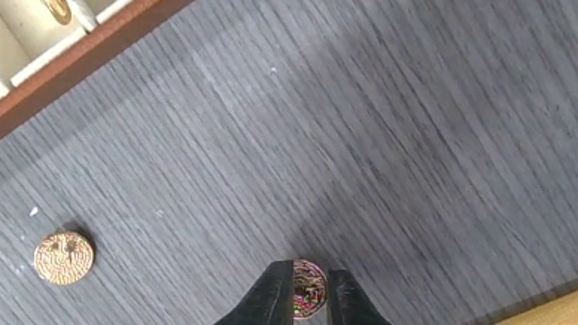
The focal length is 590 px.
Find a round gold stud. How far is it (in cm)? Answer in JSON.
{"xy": [66, 255], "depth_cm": 15.7}
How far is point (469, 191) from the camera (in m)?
0.144
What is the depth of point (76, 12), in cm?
11.8
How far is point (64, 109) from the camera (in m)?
0.149
